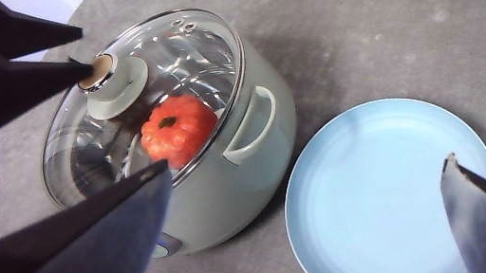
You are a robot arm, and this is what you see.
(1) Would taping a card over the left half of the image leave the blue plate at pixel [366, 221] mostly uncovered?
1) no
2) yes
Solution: 2) yes
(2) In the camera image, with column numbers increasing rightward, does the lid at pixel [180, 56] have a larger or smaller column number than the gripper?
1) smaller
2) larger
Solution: 1) smaller
